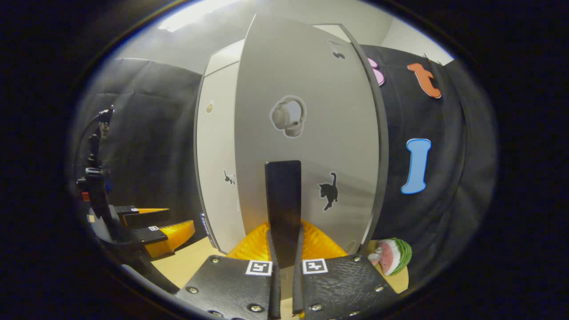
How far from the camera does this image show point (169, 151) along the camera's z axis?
0.665 metres

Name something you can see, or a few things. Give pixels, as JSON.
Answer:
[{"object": "dark stand", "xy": [95, 178]}, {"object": "watermelon slice toy", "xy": [394, 255]}]

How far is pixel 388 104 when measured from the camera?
0.461 m

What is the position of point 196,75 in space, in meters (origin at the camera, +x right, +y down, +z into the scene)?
(-0.676, -0.755, 0.711)

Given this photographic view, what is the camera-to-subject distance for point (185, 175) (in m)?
0.725

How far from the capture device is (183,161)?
72.0cm

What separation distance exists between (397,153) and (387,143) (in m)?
0.412

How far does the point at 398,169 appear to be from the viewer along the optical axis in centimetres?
50.1

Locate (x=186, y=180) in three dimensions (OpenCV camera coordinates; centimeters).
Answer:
(-62.0, 11.8, 72.8)

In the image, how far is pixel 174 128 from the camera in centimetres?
67.6

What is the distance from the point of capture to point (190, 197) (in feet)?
2.413

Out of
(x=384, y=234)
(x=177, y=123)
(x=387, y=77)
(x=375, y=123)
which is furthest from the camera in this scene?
(x=177, y=123)

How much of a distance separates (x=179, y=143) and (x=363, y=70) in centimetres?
97.2

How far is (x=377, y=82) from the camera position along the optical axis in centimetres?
20.0

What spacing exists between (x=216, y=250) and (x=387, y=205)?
0.961m

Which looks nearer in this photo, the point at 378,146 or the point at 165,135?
the point at 378,146

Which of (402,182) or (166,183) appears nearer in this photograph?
(402,182)

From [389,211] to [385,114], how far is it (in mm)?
615
